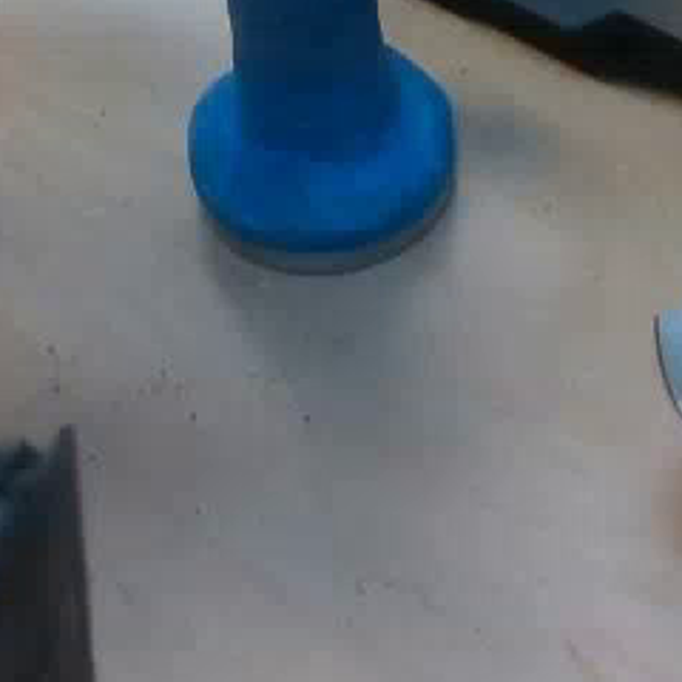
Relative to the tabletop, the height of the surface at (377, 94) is 28 mm.
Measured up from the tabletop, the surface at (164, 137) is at 0 mm.
